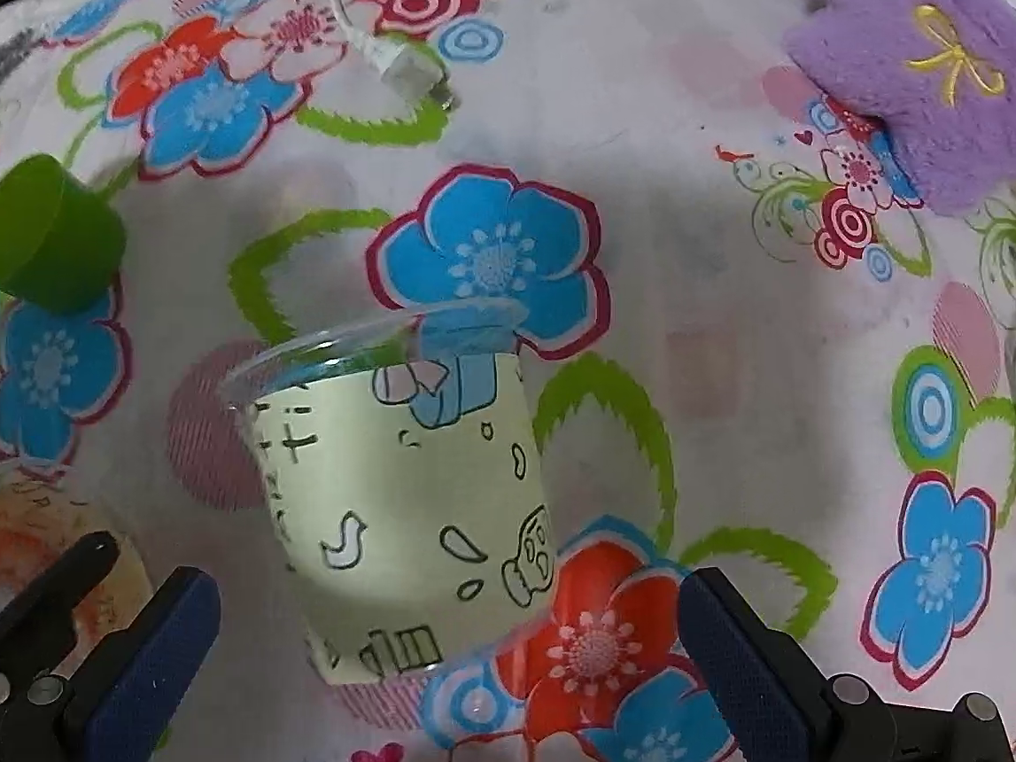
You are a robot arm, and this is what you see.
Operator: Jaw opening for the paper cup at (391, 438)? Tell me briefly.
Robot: roughly 5.8cm
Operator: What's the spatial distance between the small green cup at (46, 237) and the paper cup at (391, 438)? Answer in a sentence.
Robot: That's roughly 14.4cm.
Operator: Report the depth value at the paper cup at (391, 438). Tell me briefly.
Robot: Depth: 9.8cm.
